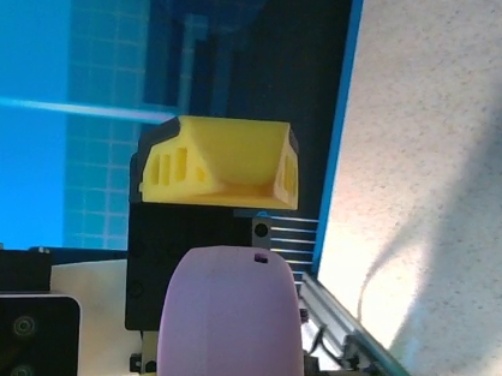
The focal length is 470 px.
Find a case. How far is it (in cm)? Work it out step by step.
Pixel: (229, 360)
Edges: (157, 359), (302, 359)
Apparent span = 302 − 157 = 145 px
Real span ≈ 2.5 cm
Distance = focal length × real span ÷ apparent span = 470 × 2.5 ÷ 145 = 8.1 cm
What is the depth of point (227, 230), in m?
0.200
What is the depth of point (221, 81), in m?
0.717
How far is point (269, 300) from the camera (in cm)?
8.4
